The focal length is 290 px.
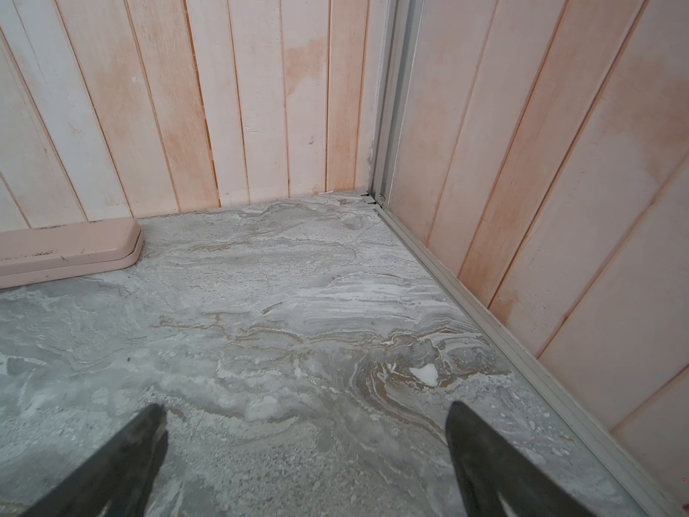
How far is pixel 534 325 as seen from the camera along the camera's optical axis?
31.0 centimetres

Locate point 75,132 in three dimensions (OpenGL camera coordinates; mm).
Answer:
(-365, 160, -345)

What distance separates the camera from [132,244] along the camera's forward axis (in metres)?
0.31

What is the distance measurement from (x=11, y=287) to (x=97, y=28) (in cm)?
29.8

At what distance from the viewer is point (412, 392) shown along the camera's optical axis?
23.3 cm

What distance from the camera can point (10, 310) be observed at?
0.25 meters

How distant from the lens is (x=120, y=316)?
257 millimetres

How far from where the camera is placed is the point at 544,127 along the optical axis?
27.8 cm

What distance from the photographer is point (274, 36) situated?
37.5cm

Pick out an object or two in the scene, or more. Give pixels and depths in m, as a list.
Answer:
- pale pink case (53, 256): 0.273 m

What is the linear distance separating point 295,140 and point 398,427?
390mm

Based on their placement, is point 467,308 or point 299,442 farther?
point 467,308

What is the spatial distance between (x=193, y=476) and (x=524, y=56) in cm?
41.0

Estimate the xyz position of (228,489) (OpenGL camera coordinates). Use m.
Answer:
(-0.071, -0.131, -0.169)

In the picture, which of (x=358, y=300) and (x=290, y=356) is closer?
(x=290, y=356)

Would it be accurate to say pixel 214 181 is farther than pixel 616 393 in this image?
Yes

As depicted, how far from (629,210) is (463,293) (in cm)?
15.0

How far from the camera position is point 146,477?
0.08 meters
